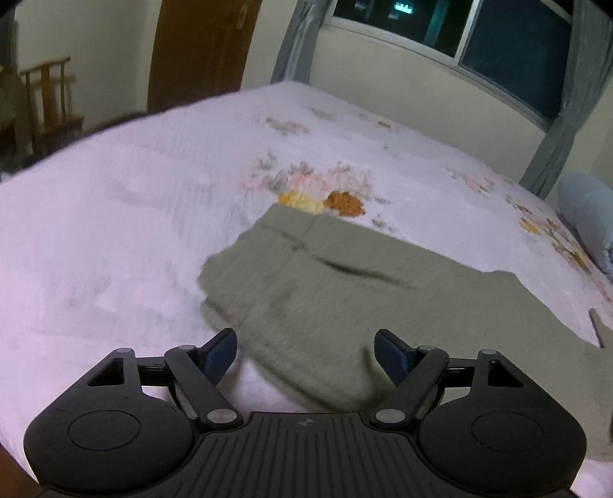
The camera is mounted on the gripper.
How far off is point (545, 256) from whoever took this picture?
The distance from the camera to point (545, 256) is 479 millimetres.
For this image, determine the depth of point (545, 292).
The depth at point (545, 292) is 363 millimetres.
Tell me the distance from the viewpoint to point (502, 132).
The depth of point (502, 132) is 1322 millimetres.
